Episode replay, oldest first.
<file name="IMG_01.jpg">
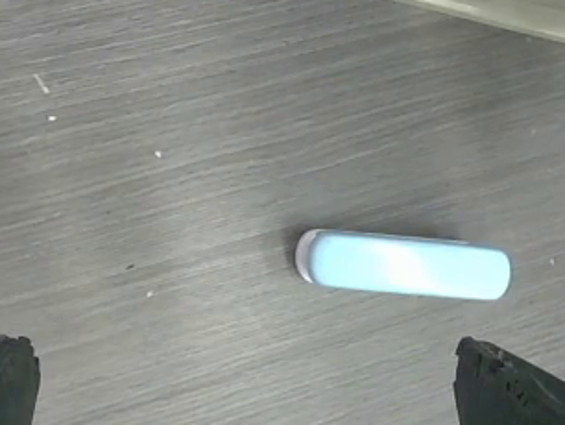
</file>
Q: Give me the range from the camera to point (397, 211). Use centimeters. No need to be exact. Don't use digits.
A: forty-one centimetres
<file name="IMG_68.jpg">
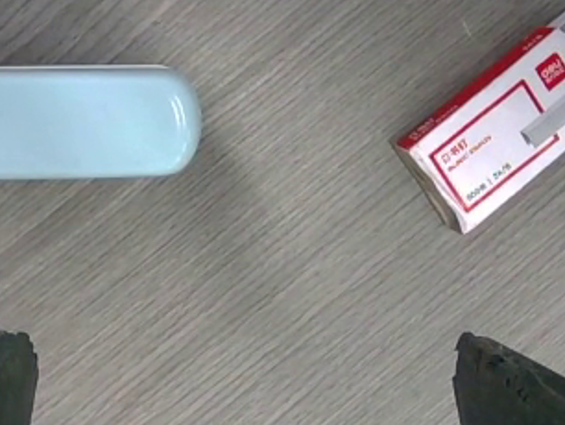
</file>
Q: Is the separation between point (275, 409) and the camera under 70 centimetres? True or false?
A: true
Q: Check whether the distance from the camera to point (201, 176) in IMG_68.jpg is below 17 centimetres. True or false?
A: false
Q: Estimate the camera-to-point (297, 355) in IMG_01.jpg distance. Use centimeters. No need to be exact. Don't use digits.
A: forty centimetres
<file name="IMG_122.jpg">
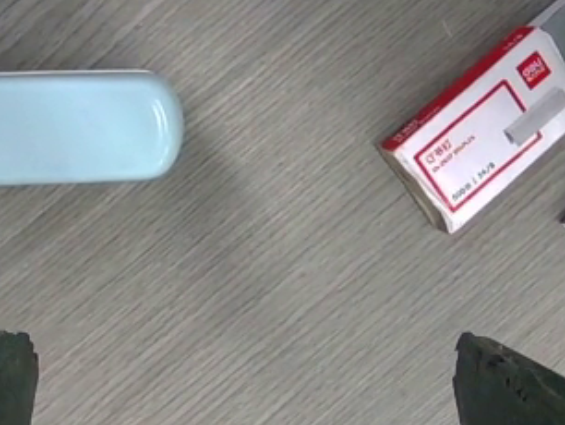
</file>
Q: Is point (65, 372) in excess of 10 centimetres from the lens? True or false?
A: true
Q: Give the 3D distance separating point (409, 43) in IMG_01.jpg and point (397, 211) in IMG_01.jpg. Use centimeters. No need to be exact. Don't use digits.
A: nine centimetres
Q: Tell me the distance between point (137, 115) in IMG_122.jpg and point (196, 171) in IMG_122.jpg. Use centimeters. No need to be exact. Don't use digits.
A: six centimetres
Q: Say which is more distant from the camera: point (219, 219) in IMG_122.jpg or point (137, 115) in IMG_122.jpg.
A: point (219, 219) in IMG_122.jpg
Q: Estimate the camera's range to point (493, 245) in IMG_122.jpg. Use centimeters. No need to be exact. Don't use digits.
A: twenty-eight centimetres
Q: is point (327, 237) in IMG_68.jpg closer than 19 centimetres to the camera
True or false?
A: false
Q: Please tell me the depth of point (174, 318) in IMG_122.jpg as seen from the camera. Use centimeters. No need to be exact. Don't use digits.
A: twenty-five centimetres
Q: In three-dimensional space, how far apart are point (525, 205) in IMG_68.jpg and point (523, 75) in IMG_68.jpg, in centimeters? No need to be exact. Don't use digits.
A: five centimetres
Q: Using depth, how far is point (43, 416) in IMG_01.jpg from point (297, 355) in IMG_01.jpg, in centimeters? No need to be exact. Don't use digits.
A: fourteen centimetres
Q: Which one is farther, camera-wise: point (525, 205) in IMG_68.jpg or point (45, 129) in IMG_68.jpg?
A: point (525, 205) in IMG_68.jpg
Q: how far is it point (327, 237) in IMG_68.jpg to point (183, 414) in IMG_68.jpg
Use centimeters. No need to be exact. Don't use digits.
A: eight centimetres
